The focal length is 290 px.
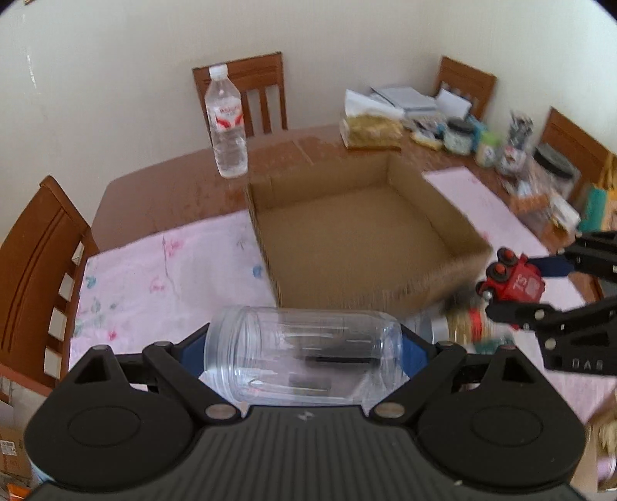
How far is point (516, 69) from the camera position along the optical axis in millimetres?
788

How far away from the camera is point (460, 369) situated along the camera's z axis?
0.080 metres

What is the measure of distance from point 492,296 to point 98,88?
1.430 meters

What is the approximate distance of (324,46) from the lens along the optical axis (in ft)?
3.498

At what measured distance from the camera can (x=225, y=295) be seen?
349 millimetres

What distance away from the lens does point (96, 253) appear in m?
0.419

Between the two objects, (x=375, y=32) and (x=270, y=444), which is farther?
(x=375, y=32)

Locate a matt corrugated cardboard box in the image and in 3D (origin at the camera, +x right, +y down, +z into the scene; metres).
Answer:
(358, 238), at (0.074, -0.028, 0.391)

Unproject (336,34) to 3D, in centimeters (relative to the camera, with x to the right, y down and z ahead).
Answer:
(14.7, -104.7, 103.5)

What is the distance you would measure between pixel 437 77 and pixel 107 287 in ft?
5.706

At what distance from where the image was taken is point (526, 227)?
0.414 m

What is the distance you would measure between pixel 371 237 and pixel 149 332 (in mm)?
321

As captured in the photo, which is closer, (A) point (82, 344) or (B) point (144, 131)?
(A) point (82, 344)

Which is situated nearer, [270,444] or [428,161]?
[270,444]

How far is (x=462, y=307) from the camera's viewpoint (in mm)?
281

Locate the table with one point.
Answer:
(161, 192)

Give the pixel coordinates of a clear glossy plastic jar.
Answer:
(304,356)

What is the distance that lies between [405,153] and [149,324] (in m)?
0.594

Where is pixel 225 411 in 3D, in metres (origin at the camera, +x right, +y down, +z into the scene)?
(-0.019, 0.036, 0.060)

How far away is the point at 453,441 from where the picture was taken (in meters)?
0.045
